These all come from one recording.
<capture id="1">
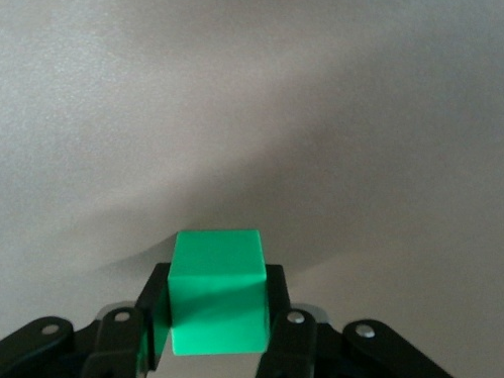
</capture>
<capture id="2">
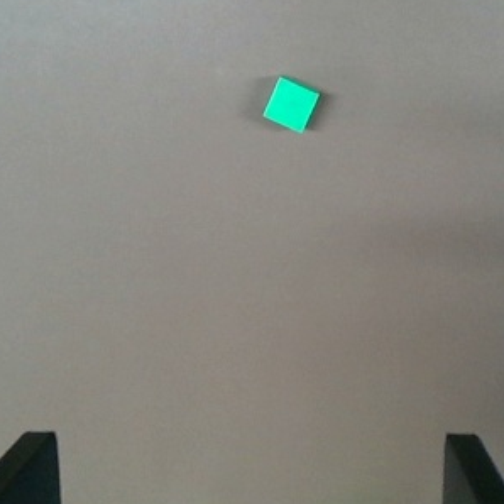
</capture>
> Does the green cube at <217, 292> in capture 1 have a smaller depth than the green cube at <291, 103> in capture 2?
Yes
